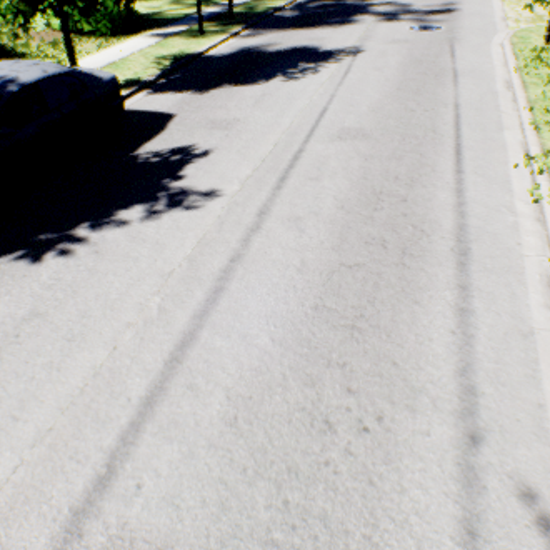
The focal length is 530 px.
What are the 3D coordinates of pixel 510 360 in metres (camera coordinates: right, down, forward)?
(2.23, 0.77, 5.17)

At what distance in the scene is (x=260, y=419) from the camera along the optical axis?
15.7 feet

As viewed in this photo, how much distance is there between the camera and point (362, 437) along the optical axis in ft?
15.1

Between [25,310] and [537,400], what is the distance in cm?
526

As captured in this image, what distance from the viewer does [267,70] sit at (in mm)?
13753

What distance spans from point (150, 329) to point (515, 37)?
14.9 m

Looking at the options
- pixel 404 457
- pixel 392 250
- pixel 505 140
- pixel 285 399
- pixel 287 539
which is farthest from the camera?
pixel 505 140

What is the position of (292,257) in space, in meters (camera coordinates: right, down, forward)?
(0.23, -0.26, 6.68)

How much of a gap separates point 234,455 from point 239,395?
597 millimetres

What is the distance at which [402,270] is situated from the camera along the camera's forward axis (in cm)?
636

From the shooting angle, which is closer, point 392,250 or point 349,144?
point 392,250

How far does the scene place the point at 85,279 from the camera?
6.53 m

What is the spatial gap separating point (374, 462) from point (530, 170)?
19.6 feet

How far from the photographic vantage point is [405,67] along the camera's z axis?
1341 centimetres

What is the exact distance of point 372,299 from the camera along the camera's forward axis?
597cm

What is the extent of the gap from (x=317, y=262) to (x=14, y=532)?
12.9ft

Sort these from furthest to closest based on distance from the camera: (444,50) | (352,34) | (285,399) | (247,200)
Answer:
1. (352,34)
2. (444,50)
3. (247,200)
4. (285,399)

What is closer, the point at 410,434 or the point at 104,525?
the point at 104,525

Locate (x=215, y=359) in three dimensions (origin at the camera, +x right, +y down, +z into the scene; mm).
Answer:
(-565, 772, 5377)

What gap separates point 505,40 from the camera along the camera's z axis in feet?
48.9

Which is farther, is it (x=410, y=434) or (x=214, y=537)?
(x=410, y=434)

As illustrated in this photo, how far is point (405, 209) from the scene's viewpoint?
750 centimetres

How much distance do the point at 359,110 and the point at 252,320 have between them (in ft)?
22.1
